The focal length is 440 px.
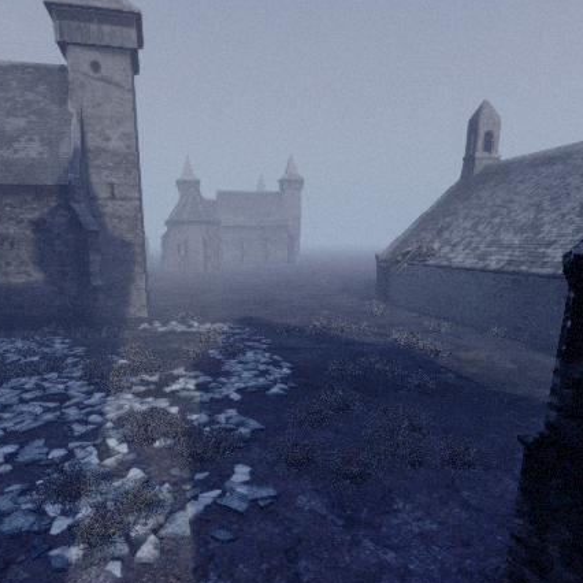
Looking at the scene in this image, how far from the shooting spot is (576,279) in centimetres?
412

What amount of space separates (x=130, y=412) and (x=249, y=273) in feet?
166

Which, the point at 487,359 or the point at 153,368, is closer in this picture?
the point at 153,368

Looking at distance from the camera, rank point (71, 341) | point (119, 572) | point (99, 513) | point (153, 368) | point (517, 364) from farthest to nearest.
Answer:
point (71, 341) > point (517, 364) > point (153, 368) > point (99, 513) > point (119, 572)

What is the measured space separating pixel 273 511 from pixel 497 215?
73.9ft

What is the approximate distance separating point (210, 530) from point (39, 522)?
263cm

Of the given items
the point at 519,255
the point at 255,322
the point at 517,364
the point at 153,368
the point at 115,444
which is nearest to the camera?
the point at 115,444

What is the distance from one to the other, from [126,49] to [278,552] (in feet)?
82.1

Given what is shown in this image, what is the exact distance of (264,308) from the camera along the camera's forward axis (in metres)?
28.1

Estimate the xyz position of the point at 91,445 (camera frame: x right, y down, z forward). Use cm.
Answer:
(-425, 327, 871)

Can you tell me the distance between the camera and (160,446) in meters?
8.78

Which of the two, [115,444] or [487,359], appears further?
[487,359]

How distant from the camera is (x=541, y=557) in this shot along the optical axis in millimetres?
4408

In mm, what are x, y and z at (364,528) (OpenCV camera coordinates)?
(1092, 3586, 6303)

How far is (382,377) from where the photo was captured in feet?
45.5

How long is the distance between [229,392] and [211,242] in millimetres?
55753

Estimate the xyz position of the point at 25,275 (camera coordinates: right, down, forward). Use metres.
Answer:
(-13.02, -0.69, 20.80)

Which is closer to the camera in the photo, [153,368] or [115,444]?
[115,444]

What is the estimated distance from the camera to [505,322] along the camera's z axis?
20435 mm

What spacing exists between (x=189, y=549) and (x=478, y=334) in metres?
17.8

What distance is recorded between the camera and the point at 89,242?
20350 mm

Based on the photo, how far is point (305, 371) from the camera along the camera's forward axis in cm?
1437

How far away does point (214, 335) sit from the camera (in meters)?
18.5
